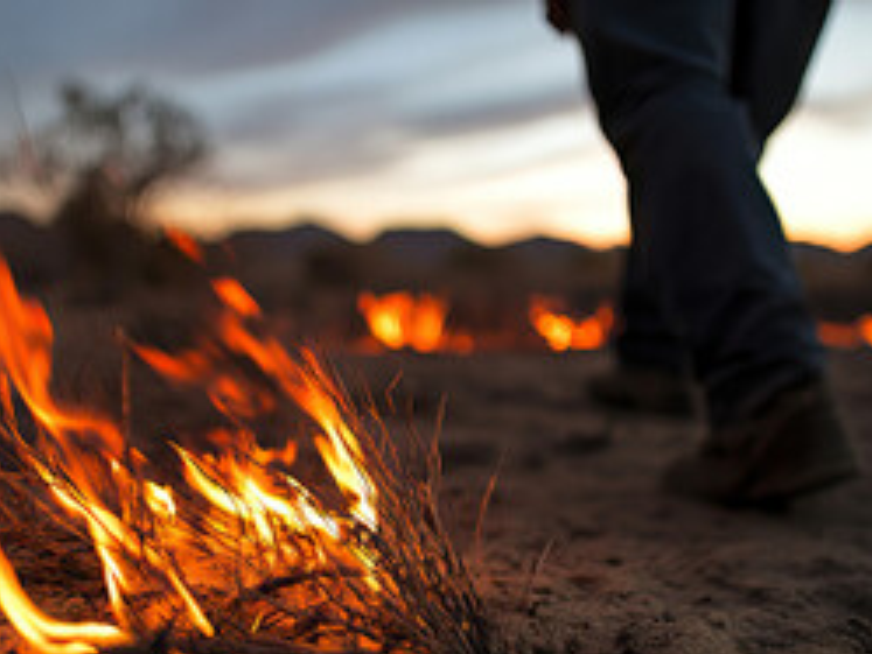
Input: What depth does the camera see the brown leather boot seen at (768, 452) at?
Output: Approximately 1126 millimeters.
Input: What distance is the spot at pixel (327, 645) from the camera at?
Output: Approximately 747 millimeters.
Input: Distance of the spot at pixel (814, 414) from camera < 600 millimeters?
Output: No.
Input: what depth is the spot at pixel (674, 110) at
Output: Approximately 1037 millimeters.
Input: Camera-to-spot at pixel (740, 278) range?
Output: Approximately 1057 millimeters.
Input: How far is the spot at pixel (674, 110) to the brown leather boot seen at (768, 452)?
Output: Approximately 418 millimeters.
